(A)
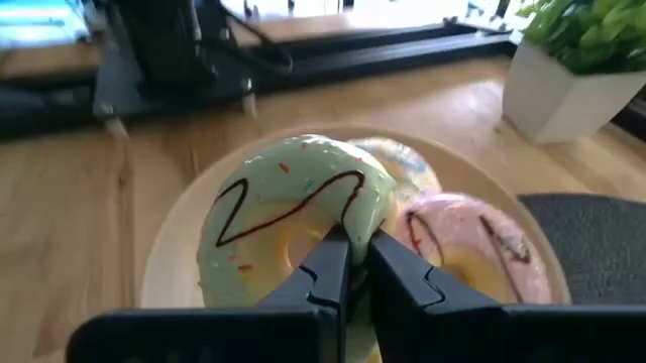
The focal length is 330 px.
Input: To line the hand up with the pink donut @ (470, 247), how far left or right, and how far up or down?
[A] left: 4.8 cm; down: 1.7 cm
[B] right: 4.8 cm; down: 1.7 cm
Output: B
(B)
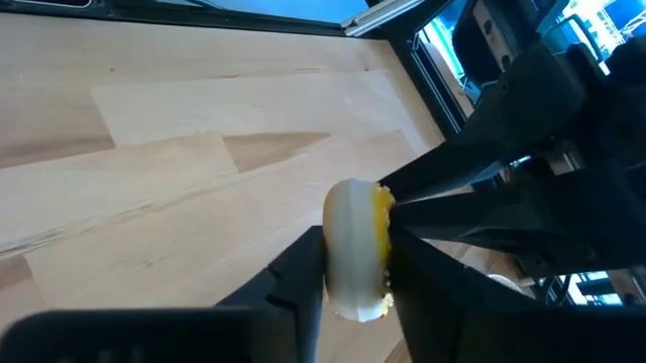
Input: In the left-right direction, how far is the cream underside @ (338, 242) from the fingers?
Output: left: 0.8 cm
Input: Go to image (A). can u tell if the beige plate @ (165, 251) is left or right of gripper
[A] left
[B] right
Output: A
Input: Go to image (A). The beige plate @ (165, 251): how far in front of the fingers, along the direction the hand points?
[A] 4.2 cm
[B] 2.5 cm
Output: A
